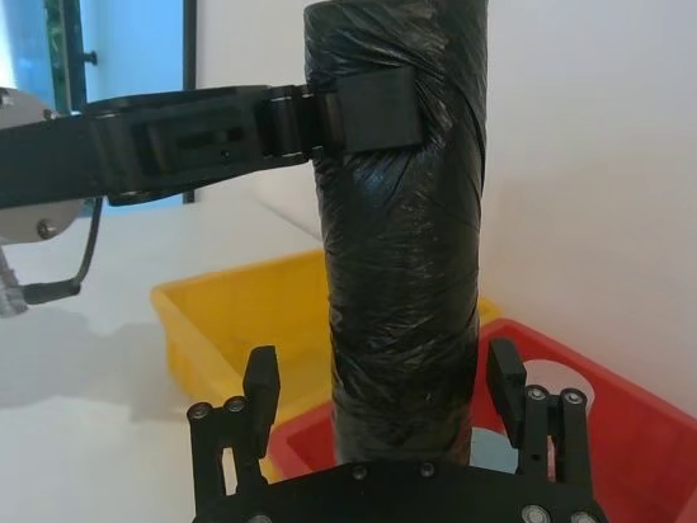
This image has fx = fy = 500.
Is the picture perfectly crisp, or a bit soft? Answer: A bit soft
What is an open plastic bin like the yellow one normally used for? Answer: It is normally used for holding and sorting items.
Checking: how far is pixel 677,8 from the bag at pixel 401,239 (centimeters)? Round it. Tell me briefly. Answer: ~33 cm
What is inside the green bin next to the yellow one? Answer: That bin is red, not green.
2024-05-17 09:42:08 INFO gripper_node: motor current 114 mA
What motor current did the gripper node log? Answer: 114 mA
